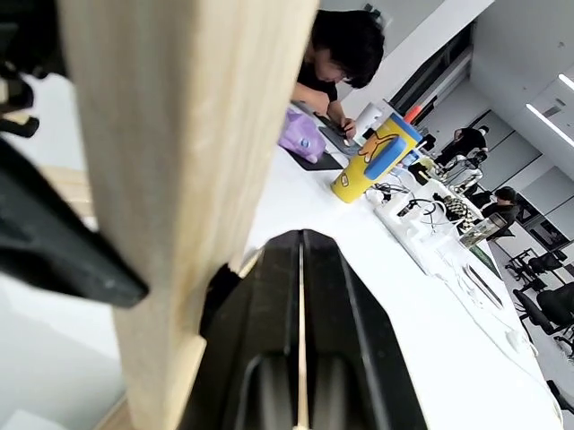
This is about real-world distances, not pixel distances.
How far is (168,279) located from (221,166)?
31 mm

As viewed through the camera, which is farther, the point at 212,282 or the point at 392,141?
the point at 392,141

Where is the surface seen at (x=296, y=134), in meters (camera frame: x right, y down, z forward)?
(0.013, -0.212, 0.613)

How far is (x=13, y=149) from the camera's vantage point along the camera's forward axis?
58mm

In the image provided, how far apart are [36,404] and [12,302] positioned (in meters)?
0.059

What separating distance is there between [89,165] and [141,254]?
0.022 meters

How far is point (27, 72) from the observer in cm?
9.6

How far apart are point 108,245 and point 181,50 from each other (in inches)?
1.97

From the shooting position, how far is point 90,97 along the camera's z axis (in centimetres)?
4.7

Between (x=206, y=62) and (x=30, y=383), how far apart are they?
7.26 inches

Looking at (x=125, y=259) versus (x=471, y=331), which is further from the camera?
(x=471, y=331)

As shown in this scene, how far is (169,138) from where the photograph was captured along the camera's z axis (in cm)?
4.7

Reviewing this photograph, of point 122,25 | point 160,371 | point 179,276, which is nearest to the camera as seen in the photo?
point 122,25

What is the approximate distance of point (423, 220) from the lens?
70.0 cm

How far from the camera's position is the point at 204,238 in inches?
2.66

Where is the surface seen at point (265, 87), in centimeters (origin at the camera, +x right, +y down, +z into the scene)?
(-0.6, -3.4, 6.6)

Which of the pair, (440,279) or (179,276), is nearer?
(179,276)

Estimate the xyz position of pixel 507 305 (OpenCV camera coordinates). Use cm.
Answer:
(72.1, 25.5, 90.6)

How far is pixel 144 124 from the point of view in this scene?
4.7 centimetres

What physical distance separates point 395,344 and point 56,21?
14.3 cm

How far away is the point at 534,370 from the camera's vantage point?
0.648 m

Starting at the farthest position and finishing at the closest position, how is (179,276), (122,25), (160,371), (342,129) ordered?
(342,129) > (160,371) > (179,276) > (122,25)

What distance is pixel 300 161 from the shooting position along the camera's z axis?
604 millimetres
